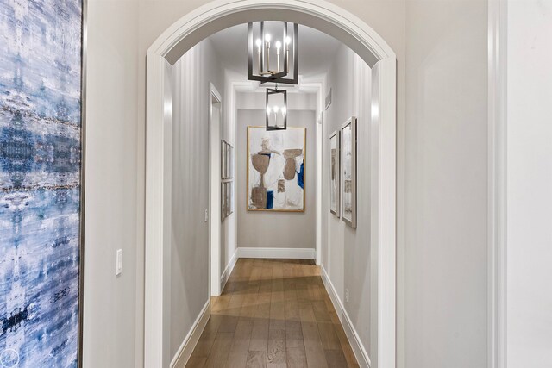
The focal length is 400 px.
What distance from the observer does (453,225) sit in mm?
1452

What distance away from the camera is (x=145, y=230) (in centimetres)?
197

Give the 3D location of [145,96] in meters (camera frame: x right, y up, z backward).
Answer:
(-0.64, 0.43, -1.98)

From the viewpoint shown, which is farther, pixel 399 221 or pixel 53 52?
pixel 399 221

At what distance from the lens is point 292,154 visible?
22.8 ft

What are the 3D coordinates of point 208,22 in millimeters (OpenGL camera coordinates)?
(-335, 798, -2004)

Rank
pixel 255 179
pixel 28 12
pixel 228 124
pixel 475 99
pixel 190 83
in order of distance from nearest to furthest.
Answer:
pixel 28 12, pixel 475 99, pixel 190 83, pixel 228 124, pixel 255 179

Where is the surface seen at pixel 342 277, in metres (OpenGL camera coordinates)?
(0.65, -0.91, -3.95)

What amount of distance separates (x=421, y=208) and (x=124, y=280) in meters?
1.34

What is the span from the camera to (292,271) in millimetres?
6020

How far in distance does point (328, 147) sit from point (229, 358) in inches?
115

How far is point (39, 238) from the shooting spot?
108 centimetres

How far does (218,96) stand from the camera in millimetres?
4625

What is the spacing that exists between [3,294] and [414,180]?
5.17 feet

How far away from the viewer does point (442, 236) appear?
60.9 inches

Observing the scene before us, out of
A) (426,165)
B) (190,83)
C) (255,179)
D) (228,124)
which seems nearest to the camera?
(426,165)

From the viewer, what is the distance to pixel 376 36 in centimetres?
199

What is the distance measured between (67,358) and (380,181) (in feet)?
4.89

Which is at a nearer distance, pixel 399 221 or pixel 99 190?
pixel 99 190

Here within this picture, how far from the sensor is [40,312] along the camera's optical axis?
109 cm

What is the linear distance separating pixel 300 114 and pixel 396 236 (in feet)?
16.9

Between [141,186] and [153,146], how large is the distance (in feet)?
0.68

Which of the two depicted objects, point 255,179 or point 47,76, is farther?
point 255,179
